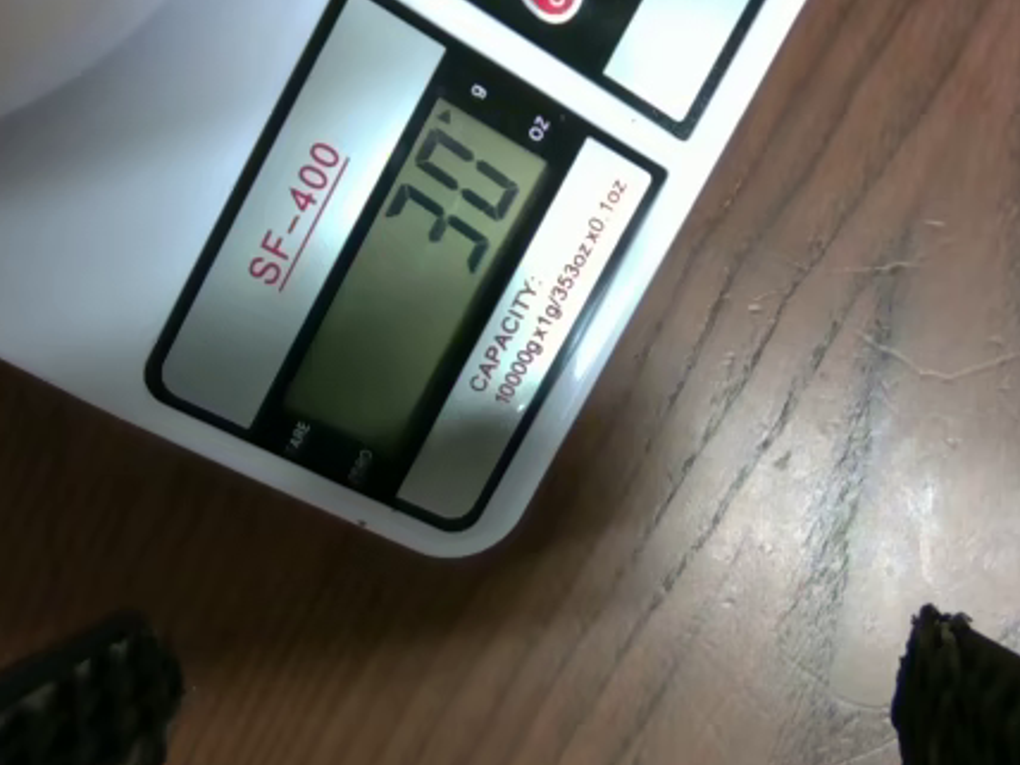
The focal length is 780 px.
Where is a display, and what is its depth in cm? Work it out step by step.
Position in the image: (434, 246)
Endpoints: (345, 432), (497, 135)
Span in pixels = √((497 - 345)² + (432 - 135)²) = 334 px
Actual span ≈ 5.2 cm
Depth = focal length · actual span / span in pixels = 780 · 5.2 / 334 = 12.1 cm
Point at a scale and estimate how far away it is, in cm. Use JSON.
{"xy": [308, 239], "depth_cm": 11.6}
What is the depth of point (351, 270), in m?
0.12
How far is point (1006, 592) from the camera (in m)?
0.16
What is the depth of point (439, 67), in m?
0.12
